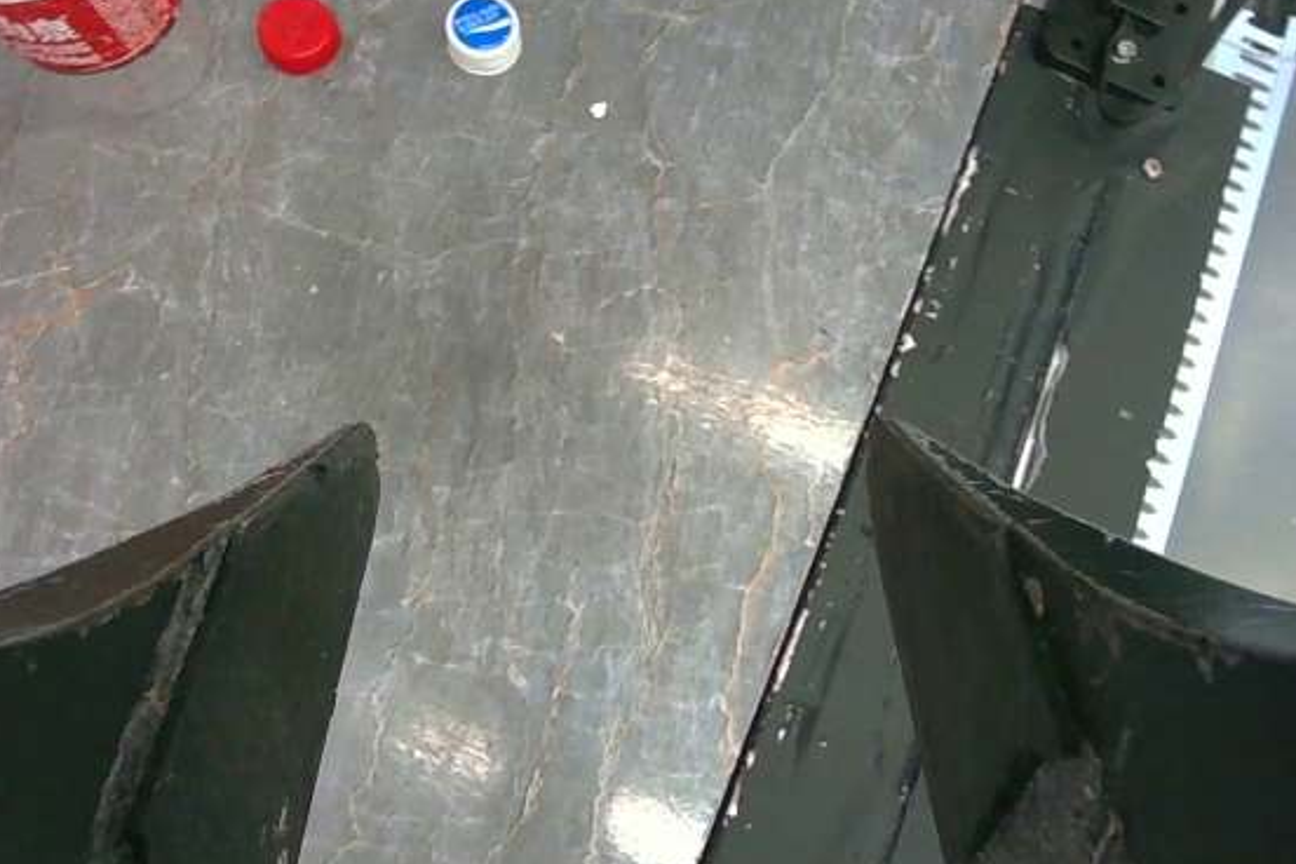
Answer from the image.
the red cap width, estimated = 3.3 cm
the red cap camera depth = 36.6 cm
